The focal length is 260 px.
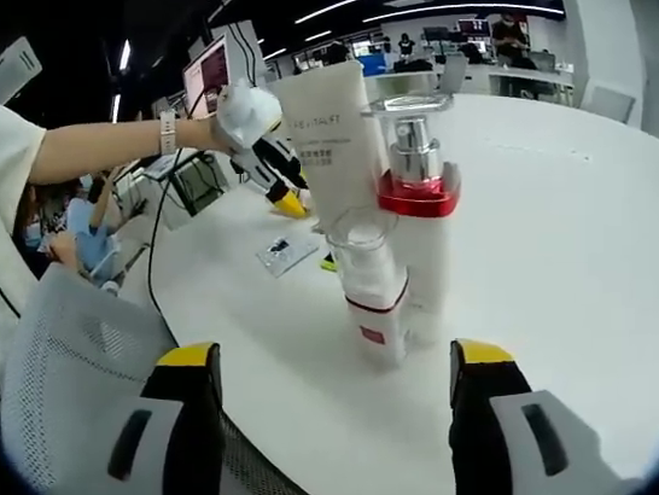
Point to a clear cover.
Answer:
(409,103)

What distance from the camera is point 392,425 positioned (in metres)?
0.138

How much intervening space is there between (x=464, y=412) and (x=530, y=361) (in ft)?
0.391

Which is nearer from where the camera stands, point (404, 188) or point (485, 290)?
point (404, 188)

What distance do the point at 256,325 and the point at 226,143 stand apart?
21.4cm

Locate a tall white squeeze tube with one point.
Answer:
[337,141]

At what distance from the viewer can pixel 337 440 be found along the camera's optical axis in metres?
0.140

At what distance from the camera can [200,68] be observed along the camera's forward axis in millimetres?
535

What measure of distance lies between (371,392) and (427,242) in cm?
11.9

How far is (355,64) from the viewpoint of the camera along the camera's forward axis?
8.9 centimetres

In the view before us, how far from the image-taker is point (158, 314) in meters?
0.291

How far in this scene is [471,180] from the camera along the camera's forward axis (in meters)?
0.323

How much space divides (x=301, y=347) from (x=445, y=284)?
133 mm

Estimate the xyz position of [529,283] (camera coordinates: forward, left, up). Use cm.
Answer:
(17.9, -18.1, -3.6)

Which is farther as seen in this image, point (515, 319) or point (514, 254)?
point (514, 254)

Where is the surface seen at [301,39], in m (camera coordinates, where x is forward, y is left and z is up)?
(3.804, 0.597, 4.107)

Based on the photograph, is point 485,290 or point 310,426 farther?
point 485,290

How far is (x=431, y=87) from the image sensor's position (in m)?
2.183

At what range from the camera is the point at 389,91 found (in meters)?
2.302
